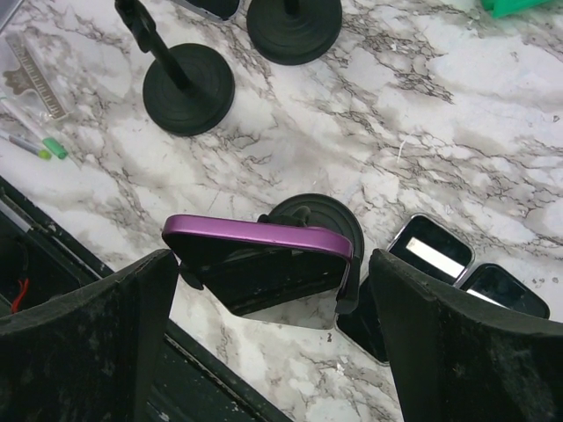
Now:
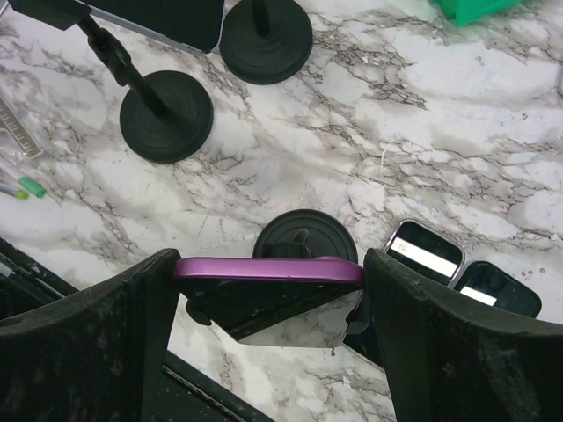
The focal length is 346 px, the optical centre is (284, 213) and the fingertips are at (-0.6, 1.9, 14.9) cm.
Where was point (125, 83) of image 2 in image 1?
[147, 50]
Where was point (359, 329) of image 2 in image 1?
[348, 308]
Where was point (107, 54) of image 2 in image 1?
[132, 19]
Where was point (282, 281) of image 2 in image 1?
[268, 245]
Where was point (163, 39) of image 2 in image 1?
[184, 3]
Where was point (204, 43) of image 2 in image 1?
[223, 10]
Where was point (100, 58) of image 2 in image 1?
[125, 23]
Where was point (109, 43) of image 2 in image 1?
[135, 8]
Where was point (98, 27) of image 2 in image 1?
out of view
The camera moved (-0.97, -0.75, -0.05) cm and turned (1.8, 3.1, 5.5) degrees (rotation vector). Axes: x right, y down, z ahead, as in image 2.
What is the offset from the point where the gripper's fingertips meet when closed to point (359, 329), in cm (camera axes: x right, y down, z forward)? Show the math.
Match in image 1: (348, 308)
Lens distortion: small
Without the rotation = (348, 308) rotated by (-1.8, -3.1, -5.5) degrees = (339, 313)
Disparity in x = 339 - 359 = -20 px
Pixels from centre = 339 - 284 = 55 px
Depth = (focal length * move right - pixels from centre * move ahead) / disparity = (346 * (-0.97) - 55 * (-0.05)) / (-20) = (-335.62 - (-2.75)) / (-20) = -332.87 / (-20) = 16.6 cm
Right of the camera = (x - centre x) * depth / focal length = (359 - 284) * 16.6 / 346 = 3.6 cm
Down from the camera = (y - centre y) * depth / focal length = (329 - 213) * 16.6 / 346 = 5.6 cm
From the fingertips = (right, down, depth) - fingertips = (3.6, 5.6, 16.6) - (-0.6, 1.9, 14.9) = (4.2, 3.7, 1.7) cm
Would the fingertips close on that exact spot? no
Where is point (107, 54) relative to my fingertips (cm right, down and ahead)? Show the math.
Match in image 1: (132, 19)
Lens distortion: small
Without the rotation = (132, 19) rotated by (-1.8, -3.1, -5.5) degrees = (94, 44)
Disparity in x = 94 - 107 = -13 px
Pixels from centre = 94 - 284 = -190 px
Depth = (focal length * move right - pixels from centre * move ahead) / disparity = (346 * (-0.97) - (-190) * (-0.05)) / (-13) = (-335.62 - 9.5) / (-13) = -345.12 / (-13) = 26.5 cm
Right of the camera: about -13.7 cm
Down from the camera: about -12.4 cm
From the fingertips = (right, down, depth) - fingertips = (-13.7, -12.4, 26.5) - (-0.6, 1.9, 14.9) = (-13.1, -14.3, 11.6) cm
Would the fingertips close on that exact spot? no
